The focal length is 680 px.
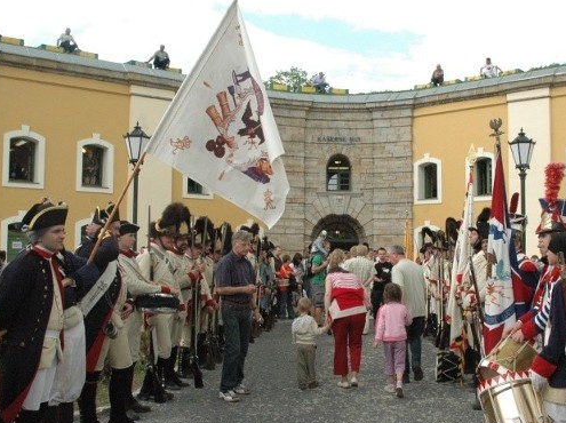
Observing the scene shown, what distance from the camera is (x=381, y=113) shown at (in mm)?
27554

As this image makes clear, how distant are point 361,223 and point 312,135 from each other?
4.09m

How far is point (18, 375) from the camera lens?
4.66 meters

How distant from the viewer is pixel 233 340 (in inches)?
319

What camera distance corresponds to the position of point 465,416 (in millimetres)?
7435

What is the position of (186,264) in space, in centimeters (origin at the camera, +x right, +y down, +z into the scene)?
(-130, 72, 915)

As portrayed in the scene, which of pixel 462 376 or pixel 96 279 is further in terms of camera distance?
pixel 462 376

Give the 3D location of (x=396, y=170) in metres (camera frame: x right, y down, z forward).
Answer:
(4.53, -1.62, 27.18)

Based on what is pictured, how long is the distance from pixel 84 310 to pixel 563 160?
21239 mm

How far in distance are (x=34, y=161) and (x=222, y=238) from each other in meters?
12.4

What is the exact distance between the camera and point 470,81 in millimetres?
25986

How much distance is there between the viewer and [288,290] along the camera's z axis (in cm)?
1921

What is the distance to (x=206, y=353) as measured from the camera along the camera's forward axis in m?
10.9

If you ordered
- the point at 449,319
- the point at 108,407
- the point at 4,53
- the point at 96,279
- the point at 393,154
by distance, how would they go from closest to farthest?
1. the point at 96,279
2. the point at 108,407
3. the point at 449,319
4. the point at 4,53
5. the point at 393,154

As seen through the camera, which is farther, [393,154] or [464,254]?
[393,154]

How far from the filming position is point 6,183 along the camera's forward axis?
2166 cm

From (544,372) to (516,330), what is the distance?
0.60 metres

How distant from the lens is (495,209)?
6.94m

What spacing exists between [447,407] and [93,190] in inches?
704

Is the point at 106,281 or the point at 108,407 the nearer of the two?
the point at 106,281

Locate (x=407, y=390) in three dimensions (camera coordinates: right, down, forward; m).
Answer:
(1.67, 2.39, 8.99)

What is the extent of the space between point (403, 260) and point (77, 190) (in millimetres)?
15585

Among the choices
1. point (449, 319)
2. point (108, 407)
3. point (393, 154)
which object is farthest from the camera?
point (393, 154)
